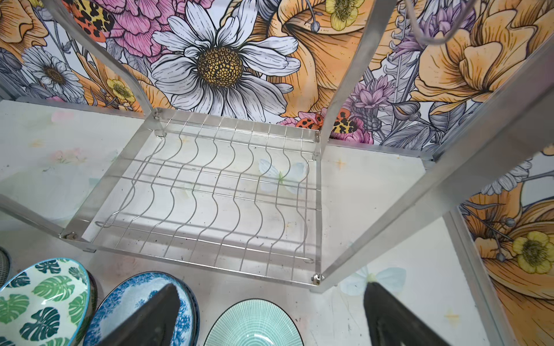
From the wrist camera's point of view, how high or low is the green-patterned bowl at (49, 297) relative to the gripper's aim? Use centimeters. Just 15.6 cm down.
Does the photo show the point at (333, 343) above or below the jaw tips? In the photo, the point at (333, 343) is below the jaw tips.
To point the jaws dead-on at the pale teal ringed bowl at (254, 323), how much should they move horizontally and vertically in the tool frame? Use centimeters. It's 1.9 cm left and 16.5 cm down.
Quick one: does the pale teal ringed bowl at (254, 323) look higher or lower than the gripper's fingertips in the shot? In the shot, the pale teal ringed bowl at (254, 323) appears lower than the gripper's fingertips.
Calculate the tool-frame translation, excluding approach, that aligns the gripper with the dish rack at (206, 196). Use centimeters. Move the gripper 12.5 cm left and 10.9 cm down.
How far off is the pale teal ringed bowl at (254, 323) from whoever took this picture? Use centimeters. The depth is 24.0 cm.
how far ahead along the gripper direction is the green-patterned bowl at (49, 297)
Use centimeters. 10.9 cm.
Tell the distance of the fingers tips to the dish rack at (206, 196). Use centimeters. 32.1 cm away.
